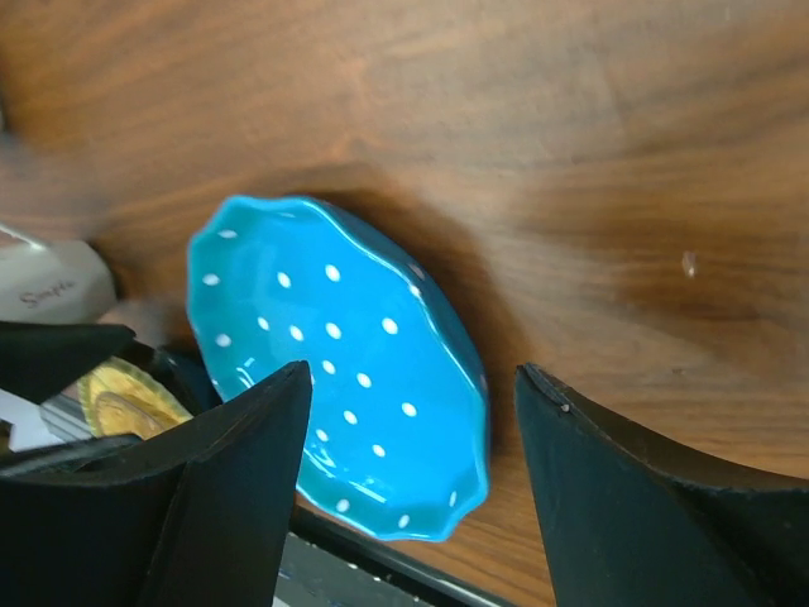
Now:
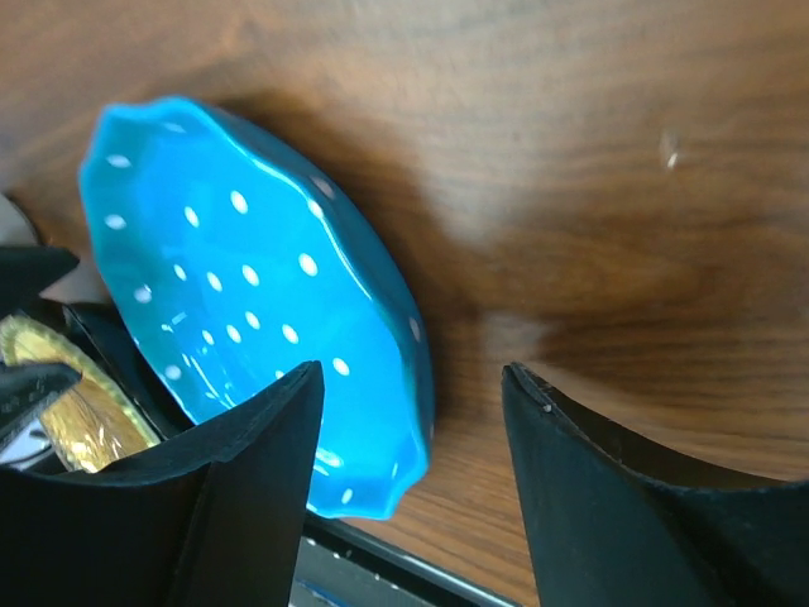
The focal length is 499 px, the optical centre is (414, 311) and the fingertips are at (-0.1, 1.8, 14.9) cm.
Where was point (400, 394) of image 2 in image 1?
[464, 431]
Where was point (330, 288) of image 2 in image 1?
[407, 343]
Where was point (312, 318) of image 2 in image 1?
[388, 367]
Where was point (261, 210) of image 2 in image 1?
[352, 280]
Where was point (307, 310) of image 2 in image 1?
[384, 361]
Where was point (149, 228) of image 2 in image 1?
[241, 286]
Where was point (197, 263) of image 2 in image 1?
[282, 317]
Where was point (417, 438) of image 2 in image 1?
[480, 470]
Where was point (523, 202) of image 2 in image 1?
[576, 291]
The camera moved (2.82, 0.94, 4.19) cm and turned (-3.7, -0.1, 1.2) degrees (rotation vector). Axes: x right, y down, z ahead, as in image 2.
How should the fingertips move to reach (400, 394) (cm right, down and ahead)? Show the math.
Same point in image 1: (464, 431)
Lens distortion: small
Corrected for the turn = (464, 431) rotated by (3.7, 0.1, -1.2) degrees = (466, 396)
Parallax in x = 466 − 400 = 66 px
Pixels from centre = 466 − 414 = 52 px
Depth = (focal length × move right − pixels from centre × move ahead) / parallax = (499 × 2.82 − 52 × 4.19) / 66 = (1407.18 − 217.88) / 66 = 1189.3 / 66 = 18.0 cm
Right of the camera = (x − centre x) × depth / focal length = (400 − 414) × 18.0 / 499 = -0.5 cm
Down from the camera = (y − centre y) × depth / focal length = (394 − 311) × 18.0 / 499 = 3.0 cm
From the fingertips = (right, down, depth) − fingertips = (-0.5, 3.0, 18.0) − (-0.1, 1.8, 14.9) = (-0.4, 1.2, 3.1) cm
If I closed now, would that point be between the fingertips? no
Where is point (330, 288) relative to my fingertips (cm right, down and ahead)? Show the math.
Same point in image 1: (407, 343)
Lens distortion: small
Corrected for the turn = (407, 343) rotated by (3.7, 0.1, -1.2) degrees = (408, 311)
Parallax in x = 408 − 330 = 78 px
Pixels from centre = 408 − 414 = -6 px
Depth = (focal length × move right − pixels from centre × move ahead) / parallax = (499 × 2.82 − (-6) × 4.19) / 78 = (1407.18 − (-25.14)) / 78 = 1432.32 / 78 = 18.4 cm
Right of the camera = (x − centre x) × depth / focal length = (330 − 414) × 18.4 / 499 = -3.1 cm
Down from the camera = (y − centre y) × depth / focal length = (288 − 311) × 18.4 / 499 = -0.8 cm
From the fingertips = (right, down, depth) − fingertips = (-3.1, -0.8, 18.4) − (-0.1, 1.8, 14.9) = (-3.0, -2.6, 3.5) cm
If I closed now, would that point be between the fingertips? no
